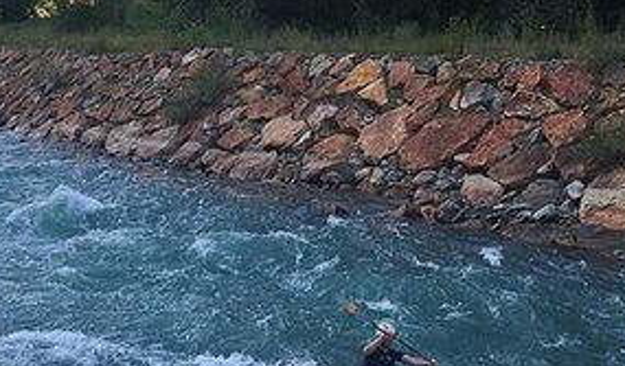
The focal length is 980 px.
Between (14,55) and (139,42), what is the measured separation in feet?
26.2

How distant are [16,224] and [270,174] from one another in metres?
4.93

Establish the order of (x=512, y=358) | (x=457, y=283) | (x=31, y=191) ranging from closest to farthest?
(x=512, y=358)
(x=457, y=283)
(x=31, y=191)

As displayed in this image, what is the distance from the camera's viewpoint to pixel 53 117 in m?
25.7

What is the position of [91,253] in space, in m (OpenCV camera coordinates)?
(-3.21, 1.01, 14.11)

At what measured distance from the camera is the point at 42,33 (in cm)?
3384

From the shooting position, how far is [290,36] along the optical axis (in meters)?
22.8

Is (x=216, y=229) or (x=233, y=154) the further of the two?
(x=233, y=154)

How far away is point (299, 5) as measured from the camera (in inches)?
1007

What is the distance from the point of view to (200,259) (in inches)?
534

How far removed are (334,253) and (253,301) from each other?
6.79 feet

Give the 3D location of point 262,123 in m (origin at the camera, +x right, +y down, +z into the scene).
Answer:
(-1.05, -1.22, 20.21)

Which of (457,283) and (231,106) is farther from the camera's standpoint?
(231,106)

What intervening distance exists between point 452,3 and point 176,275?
556 inches

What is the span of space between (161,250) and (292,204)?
3137 millimetres

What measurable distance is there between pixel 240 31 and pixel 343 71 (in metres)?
4.77

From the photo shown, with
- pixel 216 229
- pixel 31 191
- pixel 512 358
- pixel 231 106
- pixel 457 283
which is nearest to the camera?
pixel 512 358

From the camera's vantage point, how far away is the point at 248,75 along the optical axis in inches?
856

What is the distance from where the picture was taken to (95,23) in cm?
3379

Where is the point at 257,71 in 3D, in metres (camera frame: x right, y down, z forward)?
(-1.23, -2.49, 21.70)

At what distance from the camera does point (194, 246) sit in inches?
557

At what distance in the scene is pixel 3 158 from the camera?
21656 mm

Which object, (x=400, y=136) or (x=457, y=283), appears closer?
(x=457, y=283)
